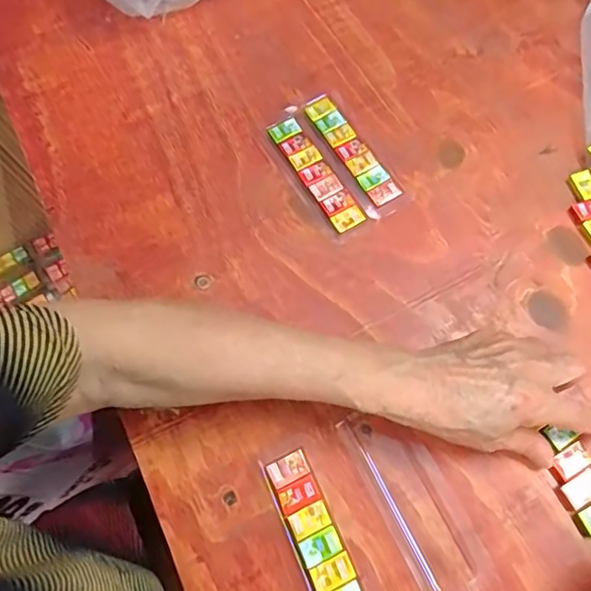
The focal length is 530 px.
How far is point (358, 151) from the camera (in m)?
0.448
